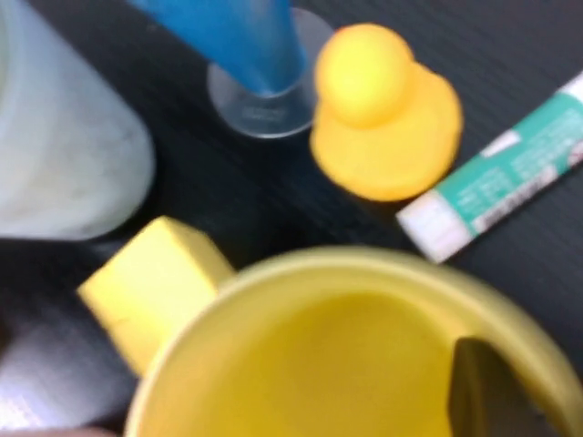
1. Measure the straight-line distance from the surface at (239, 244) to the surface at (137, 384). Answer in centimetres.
about 7.3 cm
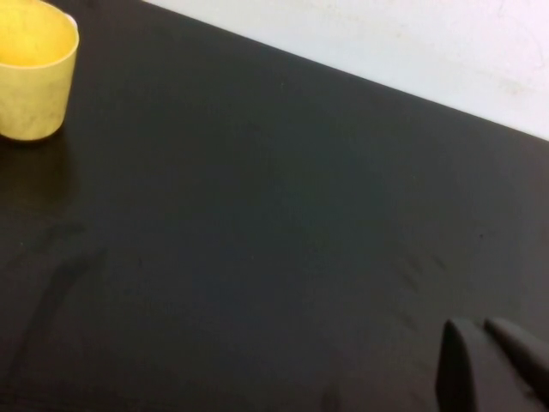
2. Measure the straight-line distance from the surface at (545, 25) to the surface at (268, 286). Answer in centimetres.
about 46.0 cm
